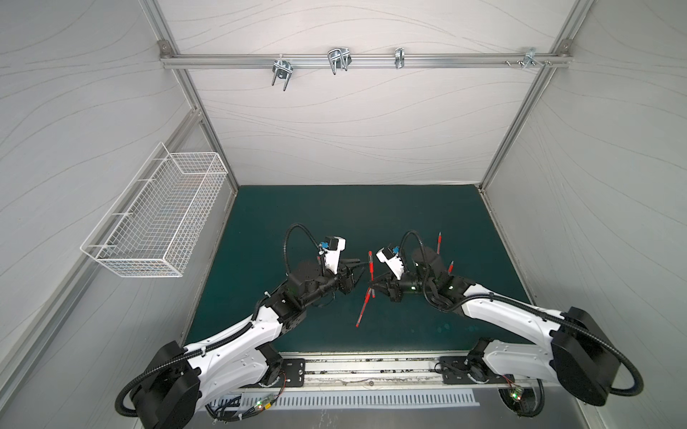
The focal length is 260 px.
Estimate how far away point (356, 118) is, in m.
1.005
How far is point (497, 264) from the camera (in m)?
0.989
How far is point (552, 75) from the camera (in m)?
0.865
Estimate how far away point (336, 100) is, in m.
0.939
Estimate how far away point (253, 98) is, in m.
0.939
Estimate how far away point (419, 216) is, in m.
1.147
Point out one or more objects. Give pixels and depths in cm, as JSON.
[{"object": "white wire basket", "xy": [156, 225], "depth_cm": 70.0}, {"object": "white slotted cable duct", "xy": [244, 400], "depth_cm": 71.1}, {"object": "small metal bracket", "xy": [400, 62], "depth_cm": 79.7}, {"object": "aluminium base rail", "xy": [325, 372], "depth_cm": 76.5}, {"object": "aluminium crossbar rail", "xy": [167, 60], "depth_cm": 78.7}]
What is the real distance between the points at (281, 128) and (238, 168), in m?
0.309
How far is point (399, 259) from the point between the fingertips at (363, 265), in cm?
10.5
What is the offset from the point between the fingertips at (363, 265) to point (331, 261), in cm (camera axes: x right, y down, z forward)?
-8.6, -2.6, -7.5
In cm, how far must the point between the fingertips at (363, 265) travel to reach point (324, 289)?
14.5
